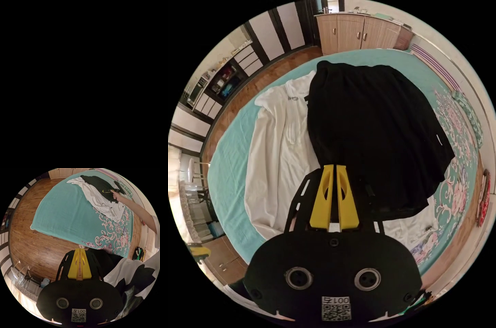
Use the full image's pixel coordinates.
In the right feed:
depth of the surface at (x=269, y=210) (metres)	0.24
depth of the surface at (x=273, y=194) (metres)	0.25
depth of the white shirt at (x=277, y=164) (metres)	0.25
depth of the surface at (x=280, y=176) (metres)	0.26
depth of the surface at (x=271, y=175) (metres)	0.25
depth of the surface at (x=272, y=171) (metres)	0.25
